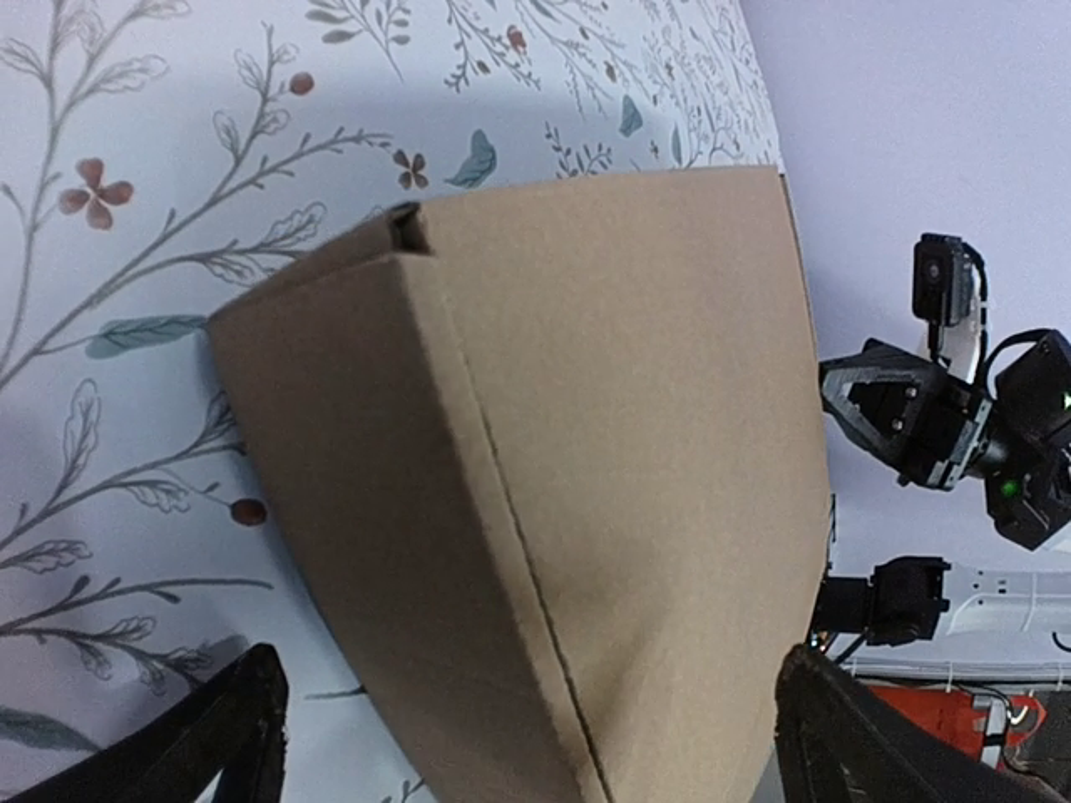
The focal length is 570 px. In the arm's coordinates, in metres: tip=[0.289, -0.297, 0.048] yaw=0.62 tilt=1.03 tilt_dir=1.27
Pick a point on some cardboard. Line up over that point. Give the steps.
Cardboard: at (526, 405)
Where the gripper would land: (532, 688)
Gap right in the image ≈ -0.017 m
Gap up in the image ≈ 0.049 m
Image right, in the arm's axes = (cos(yaw), sin(yaw)) = (cos(0.62), sin(0.62)) = (0.814, 0.581)
Image up, in the arm's axes = (-sin(yaw), cos(yaw)) = (-0.581, 0.814)
Move = gap right × image right + gap up × image up = -0.017 × (0.814, 0.581) + 0.049 × (-0.581, 0.814) = (-0.042, 0.030) m
New position = tip + move = (0.289, -0.297) + (-0.042, 0.030) = (0.247, -0.267) m
Distance to move = √((-0.042)² + 0.030²) = 0.052 m
Lined up before the move (within 0.02 m)? 0.052 ≥ 0.02, so no
